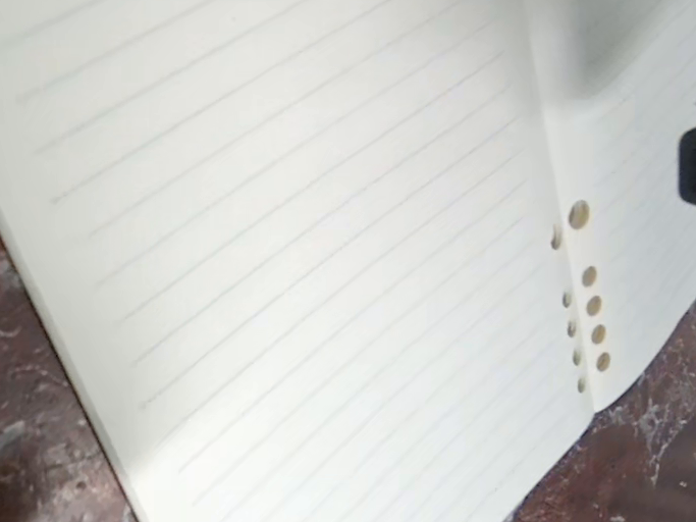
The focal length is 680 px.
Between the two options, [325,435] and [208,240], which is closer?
[208,240]

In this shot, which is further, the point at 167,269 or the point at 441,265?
the point at 441,265

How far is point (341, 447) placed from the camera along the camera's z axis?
168 mm

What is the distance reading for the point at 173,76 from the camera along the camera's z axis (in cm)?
12.7

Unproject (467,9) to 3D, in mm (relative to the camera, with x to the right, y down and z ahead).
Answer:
(25, -56, 190)

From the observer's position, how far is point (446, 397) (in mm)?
197

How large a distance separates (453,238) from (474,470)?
2.44 inches

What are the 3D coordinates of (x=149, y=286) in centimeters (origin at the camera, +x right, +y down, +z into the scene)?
(-3.7, 0.4, 12.5)

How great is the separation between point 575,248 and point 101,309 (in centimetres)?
16.2

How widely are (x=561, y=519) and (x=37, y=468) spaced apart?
0.623ft

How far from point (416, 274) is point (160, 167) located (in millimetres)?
79

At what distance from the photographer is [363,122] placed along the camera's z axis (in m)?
0.166

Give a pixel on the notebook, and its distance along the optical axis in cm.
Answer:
(256, 133), 14.3 cm

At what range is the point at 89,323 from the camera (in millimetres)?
116

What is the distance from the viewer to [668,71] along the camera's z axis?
10.70 inches

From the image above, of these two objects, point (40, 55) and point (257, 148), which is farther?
point (257, 148)

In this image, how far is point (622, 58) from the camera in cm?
24.9

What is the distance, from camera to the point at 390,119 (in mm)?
173
